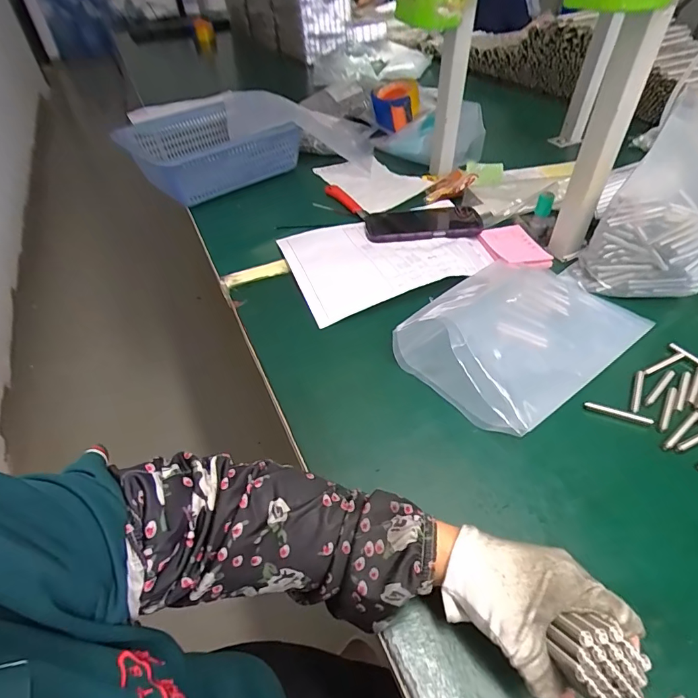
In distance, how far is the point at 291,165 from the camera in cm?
85.0

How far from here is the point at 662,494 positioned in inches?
14.45

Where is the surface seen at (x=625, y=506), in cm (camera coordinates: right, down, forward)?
(23.1, 13.2, 36.1)

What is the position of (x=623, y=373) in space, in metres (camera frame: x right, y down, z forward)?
(0.285, 0.025, 0.448)

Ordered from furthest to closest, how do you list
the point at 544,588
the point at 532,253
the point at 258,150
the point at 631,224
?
the point at 258,150, the point at 532,253, the point at 631,224, the point at 544,588

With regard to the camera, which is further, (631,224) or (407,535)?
(631,224)

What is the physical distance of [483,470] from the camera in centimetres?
38.1

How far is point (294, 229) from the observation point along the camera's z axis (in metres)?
0.69

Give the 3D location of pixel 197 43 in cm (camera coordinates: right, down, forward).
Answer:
(-68.9, -138.8, 196.1)

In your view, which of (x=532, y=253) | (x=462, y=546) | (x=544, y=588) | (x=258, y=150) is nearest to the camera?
(x=544, y=588)

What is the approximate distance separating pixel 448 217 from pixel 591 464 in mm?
474

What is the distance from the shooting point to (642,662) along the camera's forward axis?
226 millimetres

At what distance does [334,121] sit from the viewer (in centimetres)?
98.2

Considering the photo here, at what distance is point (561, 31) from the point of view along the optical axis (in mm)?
1085

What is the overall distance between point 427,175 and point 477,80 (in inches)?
34.06

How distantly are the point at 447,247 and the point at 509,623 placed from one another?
1.556ft

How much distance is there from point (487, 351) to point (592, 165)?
11.27 inches

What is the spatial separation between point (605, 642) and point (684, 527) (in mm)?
178

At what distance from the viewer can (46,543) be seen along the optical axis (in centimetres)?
20.2

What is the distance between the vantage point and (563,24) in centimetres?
106.7

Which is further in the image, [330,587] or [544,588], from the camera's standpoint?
[330,587]

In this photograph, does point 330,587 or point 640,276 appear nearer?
point 330,587

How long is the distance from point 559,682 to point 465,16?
31.27 inches
